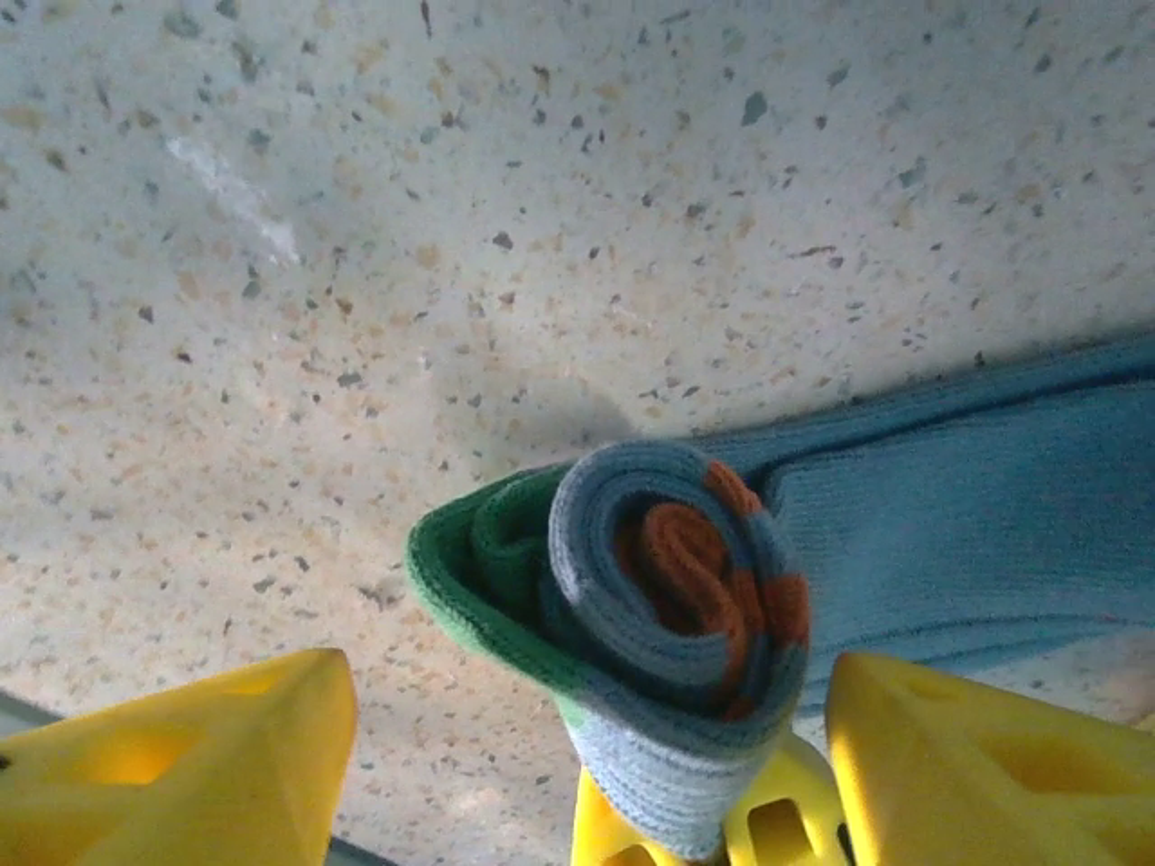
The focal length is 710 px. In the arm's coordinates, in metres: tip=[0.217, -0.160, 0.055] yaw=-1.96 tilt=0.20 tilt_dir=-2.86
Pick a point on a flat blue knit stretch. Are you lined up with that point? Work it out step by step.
Flat blue knit stretch: at (975, 515)
Where the gripper would land: (586, 689)
Error right in the image ~ 0.078 m
Error up in the image ~ -0.008 m, ignoring height (the point only appears above the landing spot because of the viewpoint)
Image right, in the arm's axes = (cos(yaw), sin(yaw)) = (cos(-1.96), sin(-1.96)) = (-0.379, -0.925)
Image up, in the arm's axes = (-sin(yaw), cos(yaw)) = (0.925, -0.379)
Move = error right * image right + error up * image up = 0.078 * (-0.379, -0.925) + (-0.008) * (0.925, -0.379) = (-0.037, -0.069) m
New position = tip + move = (0.217, -0.160) + (-0.037, -0.069) = (0.180, -0.229) m
Distance to move = sqrt((-0.037)**2 + (-0.069)**2) = 0.078 m
Lined up (within 0.02 m)? 0.078 >= 0.02, so no
